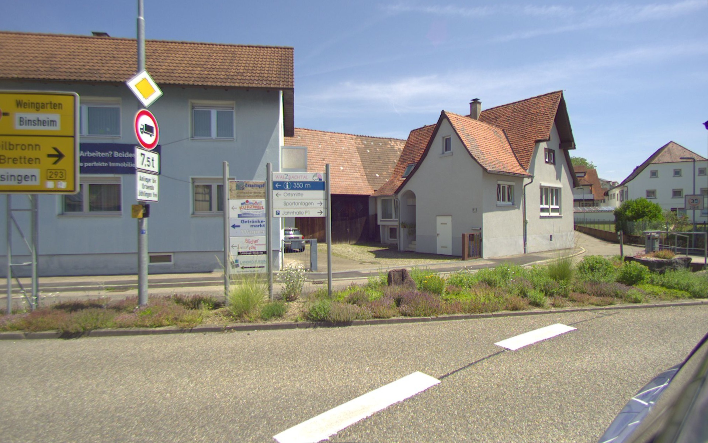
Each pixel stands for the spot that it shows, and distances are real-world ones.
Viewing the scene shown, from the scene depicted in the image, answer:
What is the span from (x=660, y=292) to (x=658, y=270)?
3.56 ft

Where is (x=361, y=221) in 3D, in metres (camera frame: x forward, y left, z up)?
(28.55, -0.99, -0.33)

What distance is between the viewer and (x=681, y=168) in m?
60.4

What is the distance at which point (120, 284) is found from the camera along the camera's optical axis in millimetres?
10888

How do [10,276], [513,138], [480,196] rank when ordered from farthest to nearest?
[513,138] → [480,196] → [10,276]

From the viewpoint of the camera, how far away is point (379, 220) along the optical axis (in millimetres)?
27189

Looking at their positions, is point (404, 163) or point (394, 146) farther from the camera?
point (394, 146)

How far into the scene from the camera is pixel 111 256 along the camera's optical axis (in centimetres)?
1254

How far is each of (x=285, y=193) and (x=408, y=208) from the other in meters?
17.1

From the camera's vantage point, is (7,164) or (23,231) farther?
(23,231)

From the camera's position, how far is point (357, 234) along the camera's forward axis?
28.3 metres

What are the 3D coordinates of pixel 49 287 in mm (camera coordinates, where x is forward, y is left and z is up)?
(10504, 8586, -1927)

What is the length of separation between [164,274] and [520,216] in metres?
16.4

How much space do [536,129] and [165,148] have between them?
63.2 ft

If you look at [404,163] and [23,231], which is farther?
[404,163]

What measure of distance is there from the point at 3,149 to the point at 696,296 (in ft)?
38.6

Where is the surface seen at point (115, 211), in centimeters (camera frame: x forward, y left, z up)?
(1270, 812, 19)

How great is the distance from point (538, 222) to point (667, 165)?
59.3 meters

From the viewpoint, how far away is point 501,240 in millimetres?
18384

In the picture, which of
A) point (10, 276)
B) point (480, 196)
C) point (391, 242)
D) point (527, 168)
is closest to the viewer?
point (10, 276)

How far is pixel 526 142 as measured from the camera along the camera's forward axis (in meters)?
21.0

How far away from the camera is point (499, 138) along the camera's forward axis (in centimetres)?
2102

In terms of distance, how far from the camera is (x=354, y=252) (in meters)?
21.8
